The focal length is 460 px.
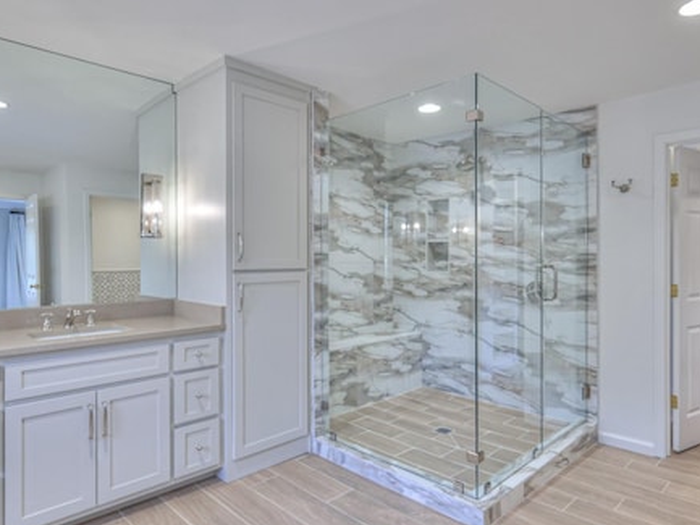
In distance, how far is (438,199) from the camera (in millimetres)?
4170

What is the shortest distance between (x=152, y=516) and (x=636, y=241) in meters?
3.35

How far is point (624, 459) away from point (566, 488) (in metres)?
0.69

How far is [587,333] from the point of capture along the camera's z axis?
11.1 ft

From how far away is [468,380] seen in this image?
4.03 m

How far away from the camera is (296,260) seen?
9.73ft

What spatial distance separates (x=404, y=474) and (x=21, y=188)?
265cm

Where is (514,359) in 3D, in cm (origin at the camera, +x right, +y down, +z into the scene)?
(129, 76, 363)

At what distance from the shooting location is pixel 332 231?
11.2ft

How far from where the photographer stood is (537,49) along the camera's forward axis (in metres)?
2.45

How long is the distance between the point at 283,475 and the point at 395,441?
2.60ft

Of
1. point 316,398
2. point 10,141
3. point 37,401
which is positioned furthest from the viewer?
point 316,398

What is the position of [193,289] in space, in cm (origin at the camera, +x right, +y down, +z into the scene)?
(-98, 17, 288)

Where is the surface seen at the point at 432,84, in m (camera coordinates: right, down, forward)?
(0.53, -1.14, 2.98)

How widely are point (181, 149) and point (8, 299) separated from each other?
4.23 feet

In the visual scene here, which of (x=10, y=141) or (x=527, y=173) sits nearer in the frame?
(x=10, y=141)

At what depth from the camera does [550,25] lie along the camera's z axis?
7.20ft

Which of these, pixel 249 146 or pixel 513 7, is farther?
pixel 249 146

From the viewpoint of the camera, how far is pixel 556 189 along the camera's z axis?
3.46 metres

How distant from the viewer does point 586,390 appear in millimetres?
3374

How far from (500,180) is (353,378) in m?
1.93

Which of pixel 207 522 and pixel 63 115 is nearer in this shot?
pixel 207 522

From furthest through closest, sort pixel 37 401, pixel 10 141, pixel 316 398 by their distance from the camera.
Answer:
pixel 316 398, pixel 10 141, pixel 37 401
